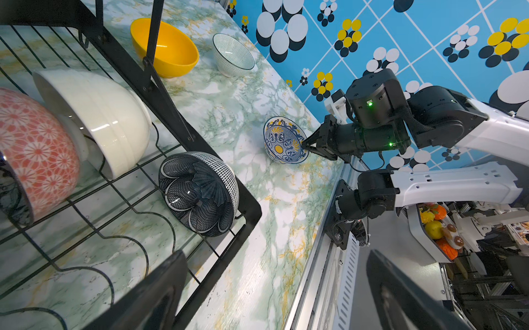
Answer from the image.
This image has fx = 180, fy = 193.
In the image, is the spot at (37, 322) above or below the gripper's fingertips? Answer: below
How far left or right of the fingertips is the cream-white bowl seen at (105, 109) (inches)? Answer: left by 6.2 in
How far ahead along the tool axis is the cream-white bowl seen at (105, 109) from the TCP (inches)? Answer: 4.3 in
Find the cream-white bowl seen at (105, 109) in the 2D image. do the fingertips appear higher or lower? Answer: lower
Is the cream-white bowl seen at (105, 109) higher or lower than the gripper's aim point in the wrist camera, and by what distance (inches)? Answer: up by 1.8 in
